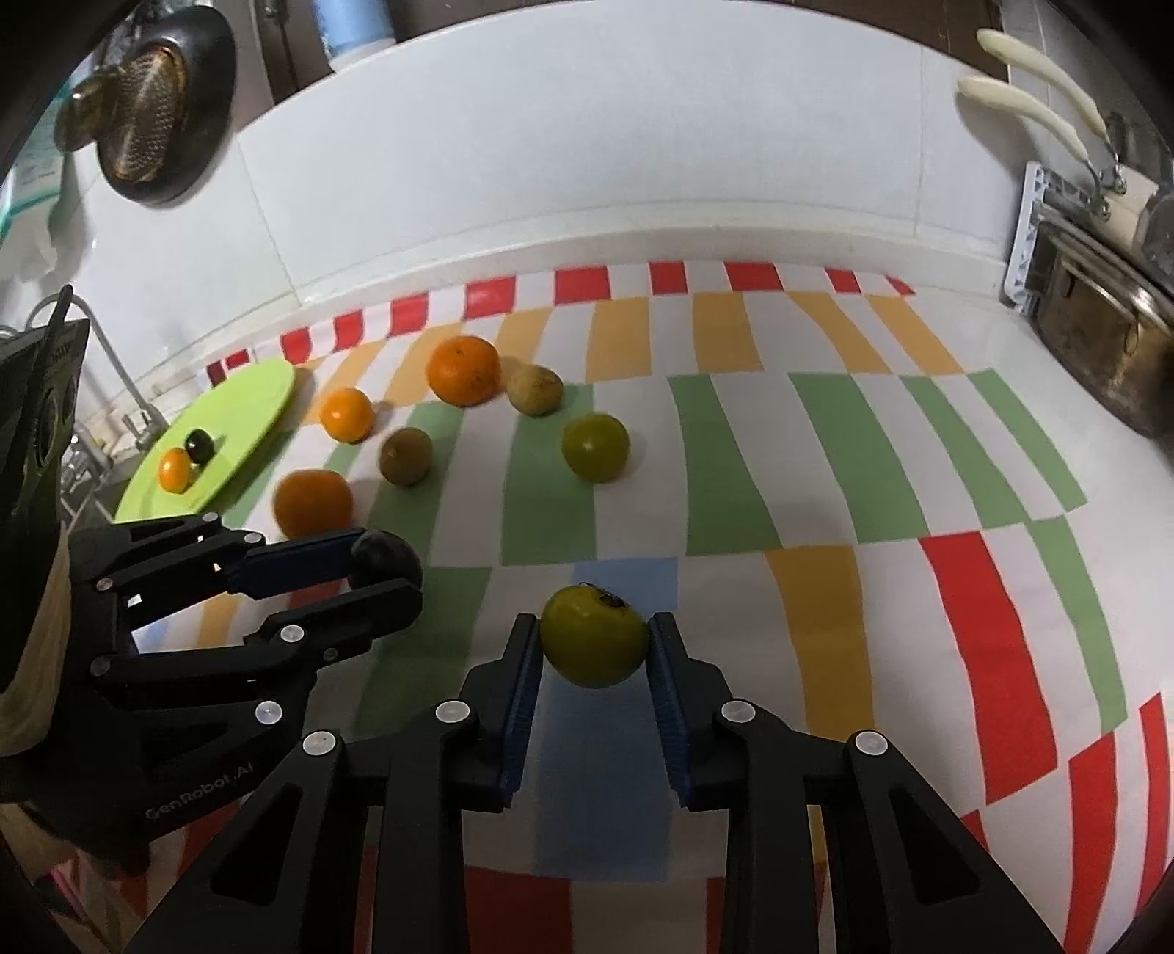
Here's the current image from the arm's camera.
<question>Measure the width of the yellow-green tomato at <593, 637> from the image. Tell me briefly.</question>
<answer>To fit around the yellow-green tomato at <593, 637>, the fingers should spread 29 mm.</answer>
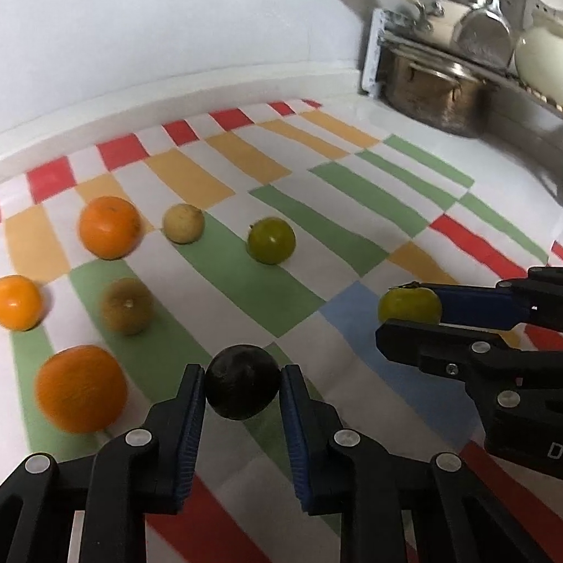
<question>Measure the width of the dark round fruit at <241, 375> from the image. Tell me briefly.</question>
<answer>To fit around the dark round fruit at <241, 375>, the fingers should spread 28 mm.</answer>
